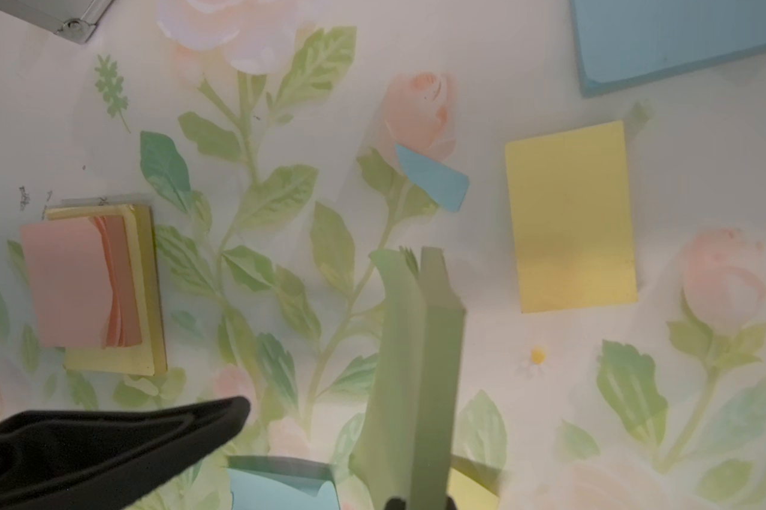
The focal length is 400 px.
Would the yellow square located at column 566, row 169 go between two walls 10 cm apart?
yep
